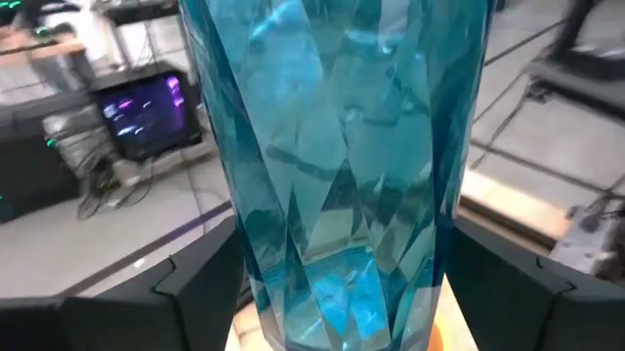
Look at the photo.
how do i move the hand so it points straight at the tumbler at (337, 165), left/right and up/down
5 mm left, 34 mm up
